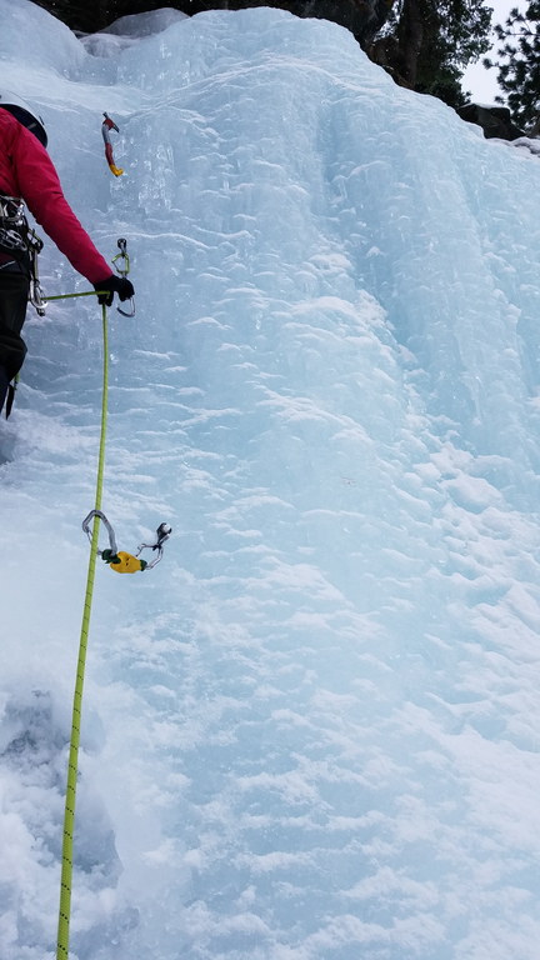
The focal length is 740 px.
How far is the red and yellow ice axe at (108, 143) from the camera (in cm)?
409.8
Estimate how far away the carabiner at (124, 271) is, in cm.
348.1
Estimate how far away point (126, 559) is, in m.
2.035
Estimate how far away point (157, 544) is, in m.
2.141
